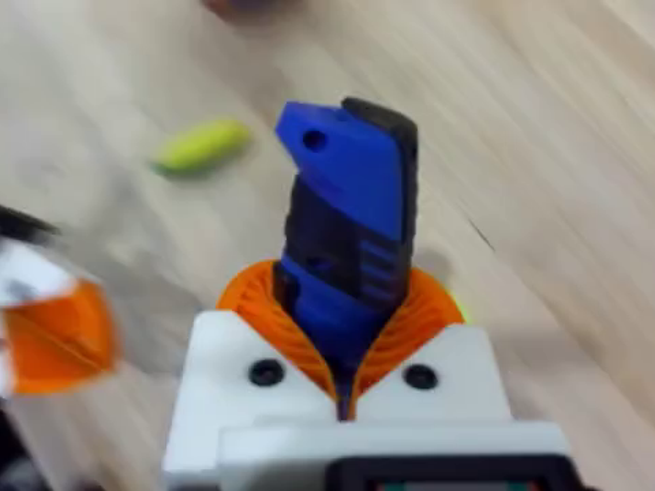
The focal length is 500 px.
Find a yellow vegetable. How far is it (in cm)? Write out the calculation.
Pixel: (210, 142)
Edge pixels: (195, 128), (208, 164)
Span in the image = √((208 - 195)² + (164 - 128)²) = 38 px
Physical span ≈ 3.5 cm
Depth = focal length · physical span / span in the image = 500 · 3.5 / 38 = 46.1 cm
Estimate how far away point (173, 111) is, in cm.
50.4
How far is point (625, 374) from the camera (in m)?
0.408
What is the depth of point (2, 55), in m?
0.546
